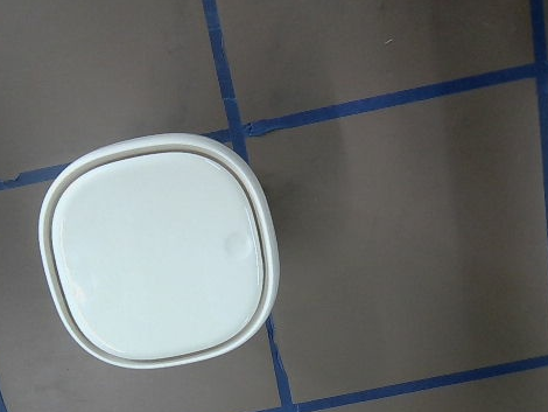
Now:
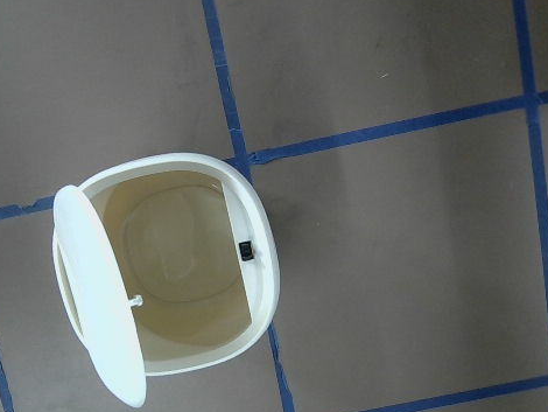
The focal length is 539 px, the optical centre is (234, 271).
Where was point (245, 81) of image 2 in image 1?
[240, 46]
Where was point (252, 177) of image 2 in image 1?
[247, 151]
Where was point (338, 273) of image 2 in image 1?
[337, 251]
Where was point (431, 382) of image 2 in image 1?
[430, 362]
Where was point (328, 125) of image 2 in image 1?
[328, 94]
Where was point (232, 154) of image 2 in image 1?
[226, 125]
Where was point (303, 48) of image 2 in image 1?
[302, 11]
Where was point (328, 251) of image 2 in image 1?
[326, 228]
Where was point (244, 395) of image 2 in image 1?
[238, 376]
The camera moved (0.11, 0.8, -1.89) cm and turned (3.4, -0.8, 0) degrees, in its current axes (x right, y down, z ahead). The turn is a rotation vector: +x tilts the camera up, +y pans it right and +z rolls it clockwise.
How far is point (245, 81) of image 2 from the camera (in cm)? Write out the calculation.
Same point in image 1: (240, 46)
Lens distortion: small
With the camera's turn undone = (240, 46) rotated by (-3.4, 0.8, 0) degrees = (247, 83)
Shift in x = 247 - 245 = 2 px, too small to triangulate
Estimated depth ≈ 42.8 cm
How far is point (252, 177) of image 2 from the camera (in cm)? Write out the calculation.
Same point in image 1: (247, 151)
Lens distortion: small
With the camera's turn undone = (247, 151) rotated by (-3.4, 0.8, 0) degrees = (254, 184)
Shift in y = 184 - 177 = 7 px, too small to triangulate
Estimated depth ≈ 44.1 cm
